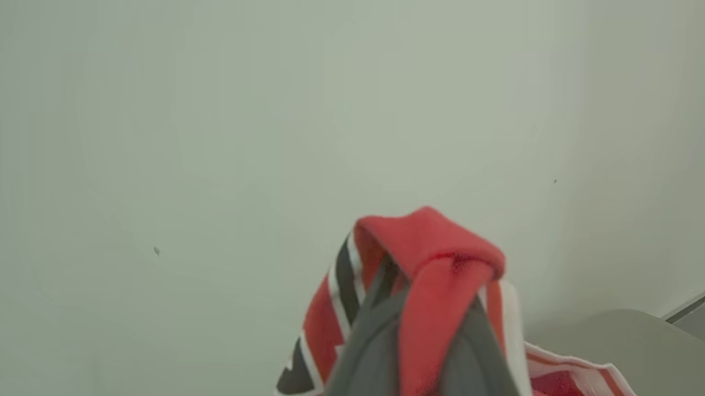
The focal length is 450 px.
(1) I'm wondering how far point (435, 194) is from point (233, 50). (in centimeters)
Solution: 30.7 centimeters
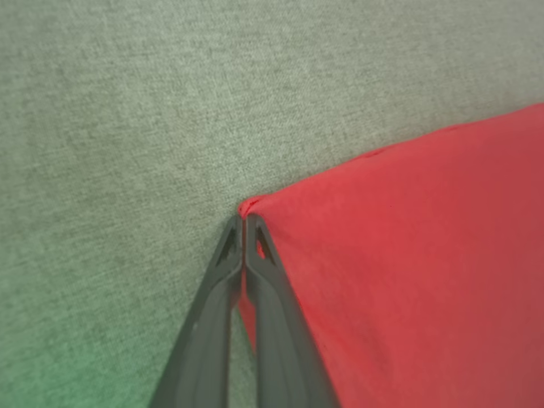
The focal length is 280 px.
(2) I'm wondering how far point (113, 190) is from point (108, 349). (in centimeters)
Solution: 4.7 centimeters
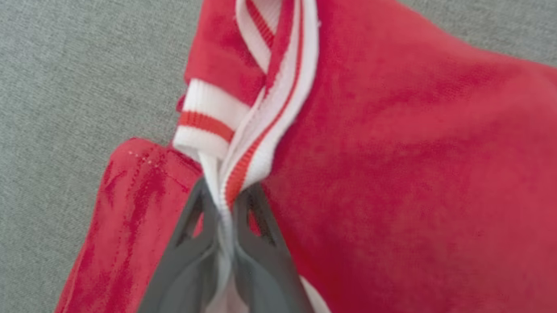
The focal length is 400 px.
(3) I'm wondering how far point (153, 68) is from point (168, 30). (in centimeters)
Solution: 1.8 centimeters
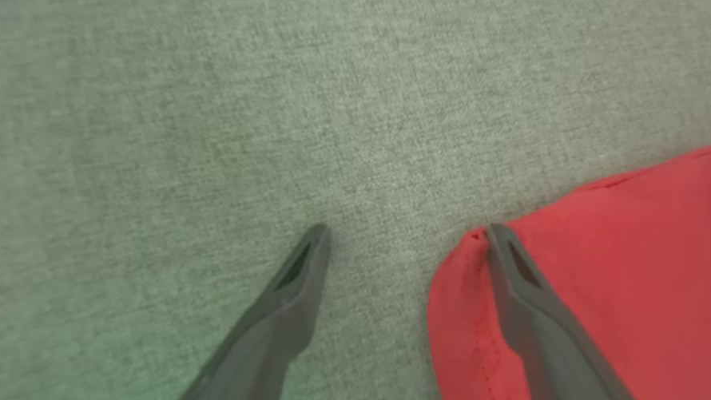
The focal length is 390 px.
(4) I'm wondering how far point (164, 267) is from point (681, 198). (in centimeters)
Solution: 14.9 centimeters
